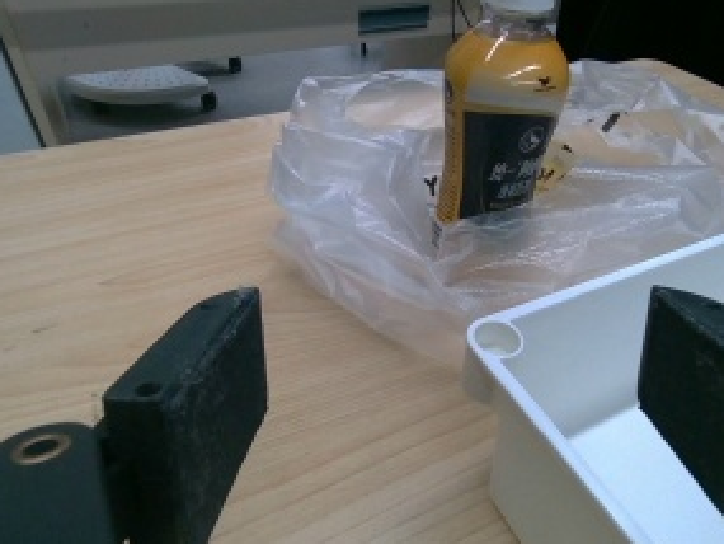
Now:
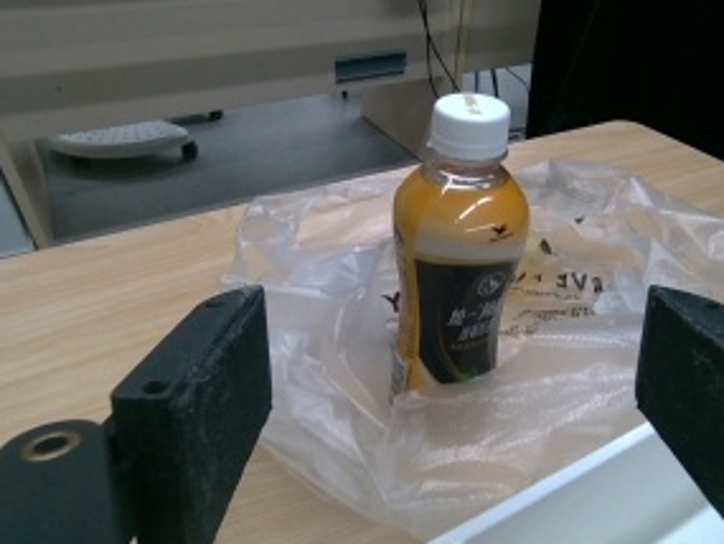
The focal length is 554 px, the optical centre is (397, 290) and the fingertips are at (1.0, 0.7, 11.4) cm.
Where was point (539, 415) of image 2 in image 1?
[577, 232]
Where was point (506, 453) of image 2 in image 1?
[546, 259]
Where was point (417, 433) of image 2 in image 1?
[465, 248]
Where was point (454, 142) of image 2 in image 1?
out of view
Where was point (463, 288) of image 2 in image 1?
[505, 143]
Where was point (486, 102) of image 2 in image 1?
out of view
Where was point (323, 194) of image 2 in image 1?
[371, 81]
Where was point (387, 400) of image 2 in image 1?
[431, 242]
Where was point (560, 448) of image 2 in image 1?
[595, 259]
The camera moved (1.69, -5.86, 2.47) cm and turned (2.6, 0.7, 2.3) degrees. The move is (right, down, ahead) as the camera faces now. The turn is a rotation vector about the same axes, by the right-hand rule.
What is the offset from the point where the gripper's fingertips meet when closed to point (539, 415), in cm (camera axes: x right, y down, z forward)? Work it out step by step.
In image 1: (577, 232)
Lens distortion: small
Corrected for the turn = (577, 232) rotated by (-2.6, -0.7, -2.3) degrees = (567, 251)
Parallax in y = 251 − 415 = -164 px
Pixels from centre = 251 − 290 = -39 px
Depth = (focal length × move down − pixels from centre × move ahead) ÷ parallax = (554 × (-5.86) − (-39) × 2.47) ÷ (-164) = (-3246.44 − (-96.33)) ÷ (-164) = -3150.11 ÷ (-164) = 19.2 cm
Right of the camera = (x − centre x) × depth ÷ focal length = (539 − 397) × 19.2 ÷ 554 = 4.9 cm
Down from the camera = (y − centre y) × depth ÷ focal length = (415 − 290) × 19.2 ÷ 554 = 4.3 cm
From the fingertips = (right, down, depth) − fingertips = (4.9, 4.3, 19.2) − (1.0, 0.7, 11.4) = (3.9, 3.6, 7.8) cm
Between the fingers? no
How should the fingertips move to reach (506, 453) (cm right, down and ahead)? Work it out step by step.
In image 1: (546, 259)
Lens distortion: small
Corrected for the turn = (546, 259) rotated by (-2.6, -0.7, -2.3) degrees = (538, 278)
Parallax in y = 278 − 453 = -175 px
Pixels from centre = 278 − 290 = -12 px
Depth = (focal length × move down − pixels from centre × move ahead) ÷ parallax = (554 × (-5.86) − (-12) × 2.47) ÷ (-175) = (-3246.44 − (-29.64)) ÷ (-175) = -3216.8 ÷ (-175) = 18.4 cm
Right of the camera = (x − centre x) × depth ÷ focal length = (506 − 397) × 18.4 ÷ 554 = 3.6 cm
Down from the camera = (y − centre y) × depth ÷ focal length = (453 − 290) × 18.4 ÷ 554 = 5.4 cm
From the fingertips = (right, down, depth) − fingertips = (3.6, 5.4, 18.4) − (1.0, 0.7, 11.4) = (2.6, 4.7, 7.0) cm
Between the fingers? no
